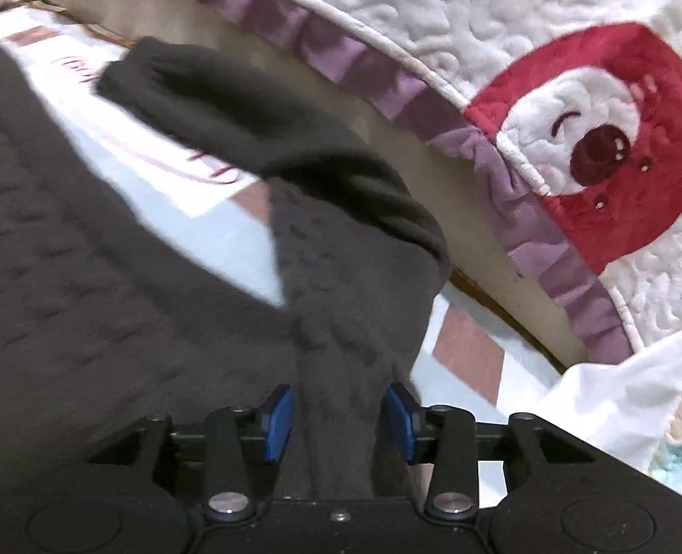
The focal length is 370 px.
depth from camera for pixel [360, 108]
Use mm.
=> 297mm
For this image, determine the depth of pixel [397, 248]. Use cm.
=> 26.4cm
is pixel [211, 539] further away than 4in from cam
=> nope
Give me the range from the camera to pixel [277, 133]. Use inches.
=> 11.0in
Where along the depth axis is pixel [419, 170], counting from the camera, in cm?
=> 30.4cm
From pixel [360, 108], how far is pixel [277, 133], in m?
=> 0.074m
